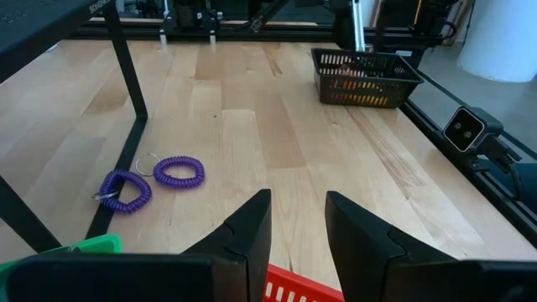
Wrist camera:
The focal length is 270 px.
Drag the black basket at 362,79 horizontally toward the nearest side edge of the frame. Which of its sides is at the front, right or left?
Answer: right
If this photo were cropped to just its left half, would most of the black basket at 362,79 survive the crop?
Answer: no
